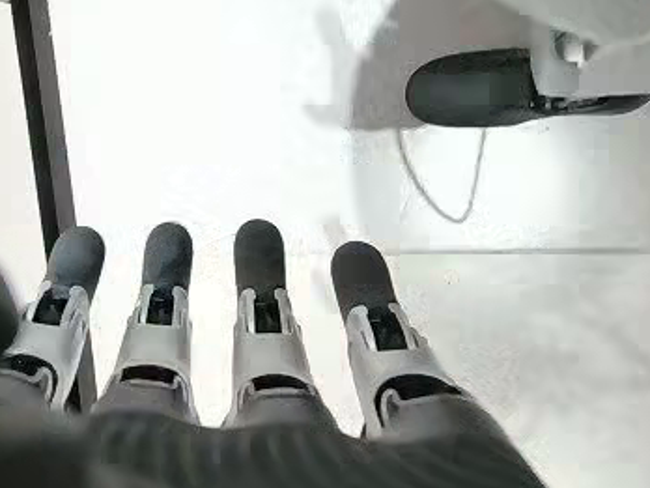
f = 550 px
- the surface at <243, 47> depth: 53.1 cm.
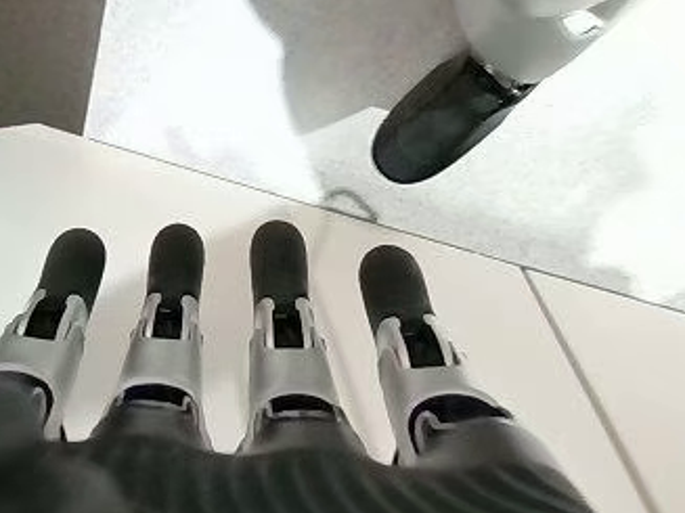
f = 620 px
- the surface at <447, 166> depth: 51.3 cm.
